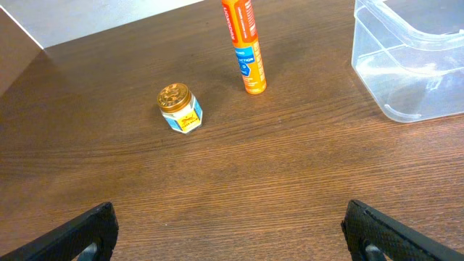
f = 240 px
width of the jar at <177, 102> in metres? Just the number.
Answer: 0.043
